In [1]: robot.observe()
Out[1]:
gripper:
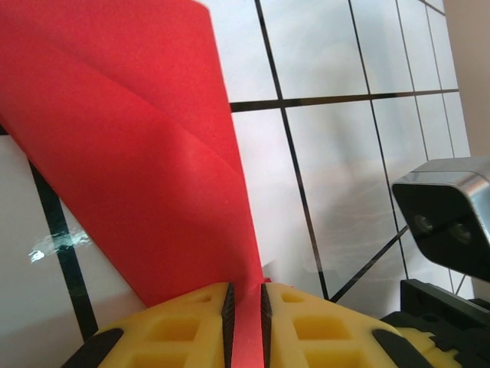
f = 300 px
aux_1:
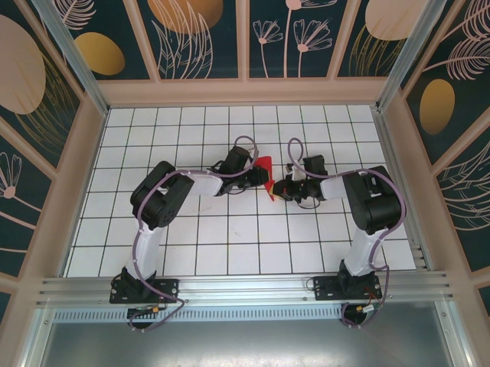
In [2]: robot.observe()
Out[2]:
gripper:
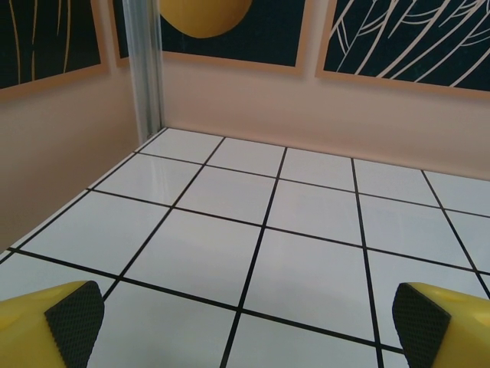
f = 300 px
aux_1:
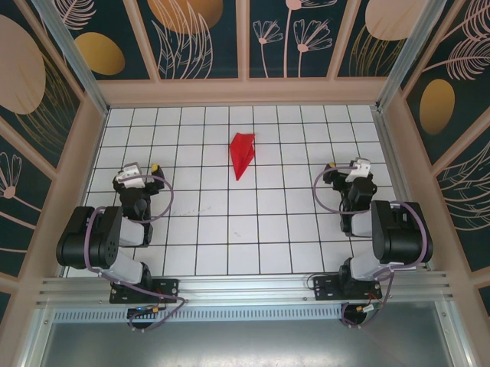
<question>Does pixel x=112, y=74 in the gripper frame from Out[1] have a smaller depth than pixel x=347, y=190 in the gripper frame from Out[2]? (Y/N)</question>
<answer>Y</answer>
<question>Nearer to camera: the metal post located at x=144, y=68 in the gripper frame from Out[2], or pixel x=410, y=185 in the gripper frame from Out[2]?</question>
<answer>pixel x=410, y=185 in the gripper frame from Out[2]</answer>
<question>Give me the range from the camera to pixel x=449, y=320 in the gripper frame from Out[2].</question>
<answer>approx. 6.9 cm</answer>
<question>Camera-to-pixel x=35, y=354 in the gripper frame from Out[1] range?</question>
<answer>approx. 6.9 cm</answer>
